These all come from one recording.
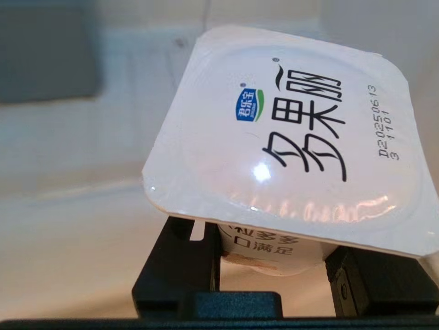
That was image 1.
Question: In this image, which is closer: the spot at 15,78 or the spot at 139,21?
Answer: spot at 15,78

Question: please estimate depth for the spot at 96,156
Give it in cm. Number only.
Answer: 21.5

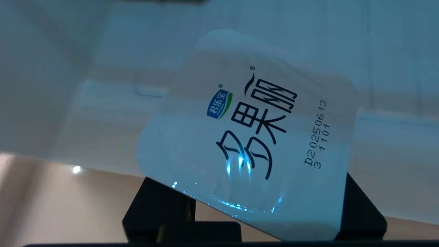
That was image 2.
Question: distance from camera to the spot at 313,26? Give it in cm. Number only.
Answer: 17.7

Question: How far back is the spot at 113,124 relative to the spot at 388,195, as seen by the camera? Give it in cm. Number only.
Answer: 3.7

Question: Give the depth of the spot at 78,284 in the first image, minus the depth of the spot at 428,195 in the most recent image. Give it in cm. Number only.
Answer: 3.7

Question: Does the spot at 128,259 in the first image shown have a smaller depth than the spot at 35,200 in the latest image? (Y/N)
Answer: Y.

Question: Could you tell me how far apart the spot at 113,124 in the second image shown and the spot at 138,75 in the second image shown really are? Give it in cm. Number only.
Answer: 4.3

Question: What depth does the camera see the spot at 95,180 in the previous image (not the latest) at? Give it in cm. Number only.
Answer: 20.5

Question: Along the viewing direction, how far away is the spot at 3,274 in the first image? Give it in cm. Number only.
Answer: 17.4

